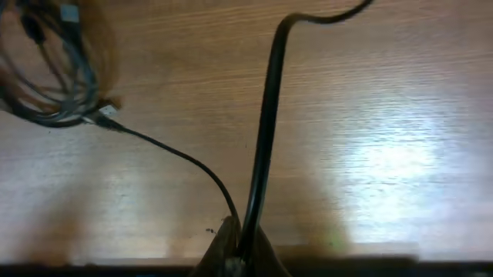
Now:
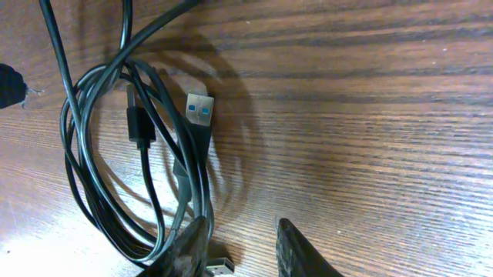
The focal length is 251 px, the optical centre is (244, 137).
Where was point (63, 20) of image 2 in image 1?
out of view
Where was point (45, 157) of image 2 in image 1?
out of view
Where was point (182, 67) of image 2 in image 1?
out of view
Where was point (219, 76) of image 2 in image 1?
out of view
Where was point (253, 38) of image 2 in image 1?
out of view
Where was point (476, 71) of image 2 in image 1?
out of view
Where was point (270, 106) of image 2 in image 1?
[110, 8]
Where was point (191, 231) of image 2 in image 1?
on the gripper
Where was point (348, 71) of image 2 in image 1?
out of view
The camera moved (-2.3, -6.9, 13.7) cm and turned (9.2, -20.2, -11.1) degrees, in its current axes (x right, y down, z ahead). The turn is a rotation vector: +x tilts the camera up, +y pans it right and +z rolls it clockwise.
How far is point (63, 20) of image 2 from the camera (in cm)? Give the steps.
In image 1: out of view, so can't triangulate
Depth ≈ 15.4 cm
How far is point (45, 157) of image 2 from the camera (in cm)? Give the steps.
In image 1: out of view, so can't triangulate
Depth ≈ 20.8 cm
